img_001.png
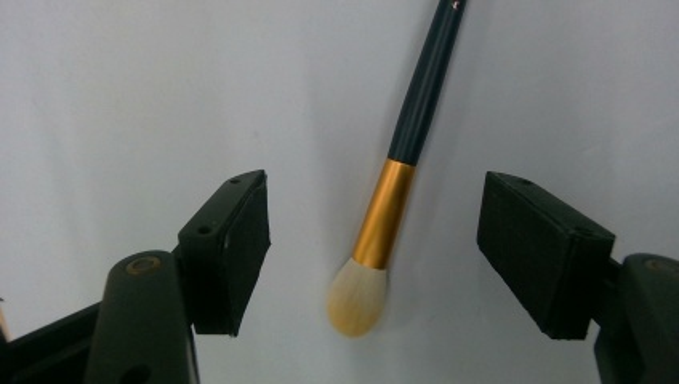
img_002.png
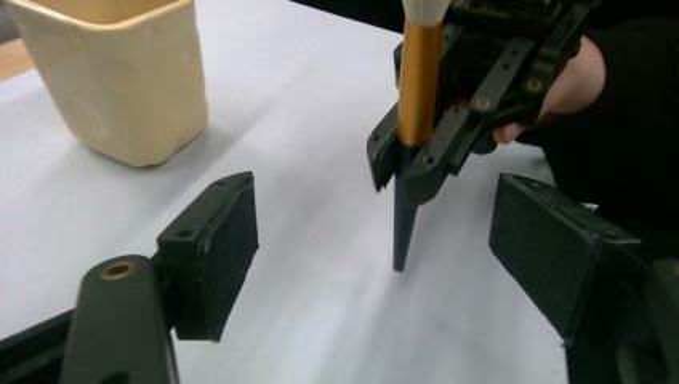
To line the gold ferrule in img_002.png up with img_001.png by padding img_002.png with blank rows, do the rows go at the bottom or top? top
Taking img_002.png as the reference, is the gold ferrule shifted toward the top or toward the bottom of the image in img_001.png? toward the bottom
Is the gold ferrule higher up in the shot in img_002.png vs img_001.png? yes
